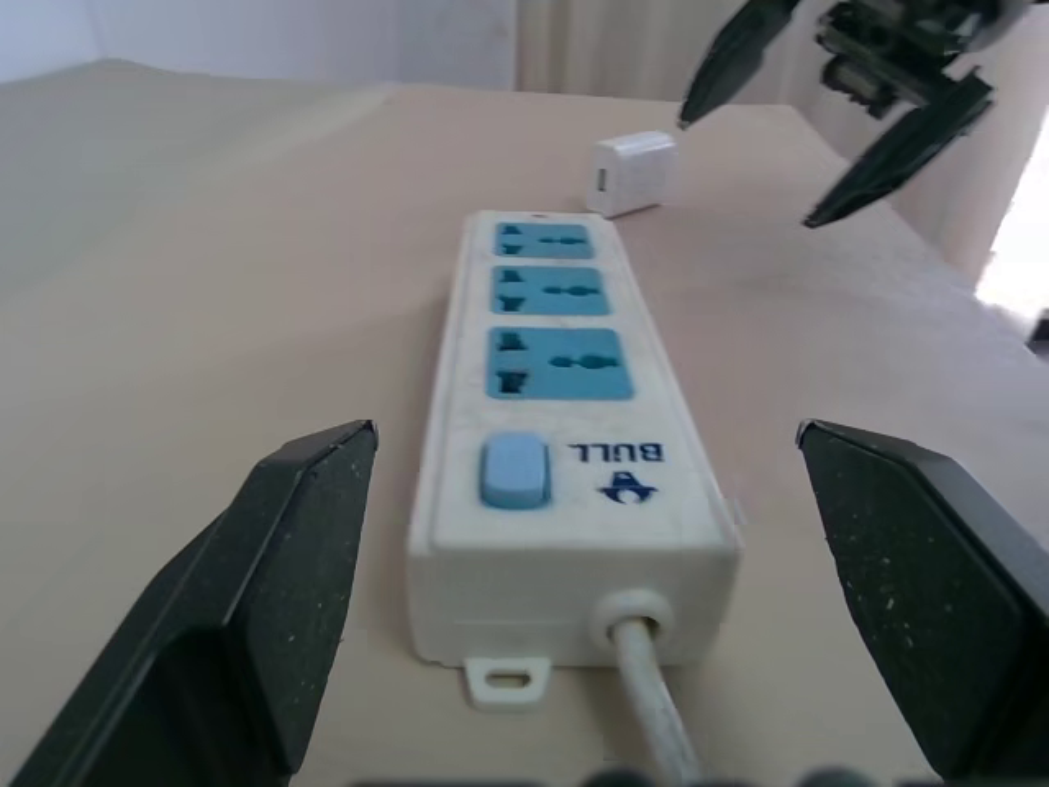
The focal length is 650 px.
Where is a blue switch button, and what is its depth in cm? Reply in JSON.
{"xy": [515, 458], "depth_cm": 12.3}
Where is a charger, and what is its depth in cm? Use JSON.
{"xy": [631, 168], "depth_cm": 33.1}
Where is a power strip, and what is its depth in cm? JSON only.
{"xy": [569, 517], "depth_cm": 11.5}
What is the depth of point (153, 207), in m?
0.35
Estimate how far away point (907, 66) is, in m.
0.23
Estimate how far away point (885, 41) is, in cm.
23.8
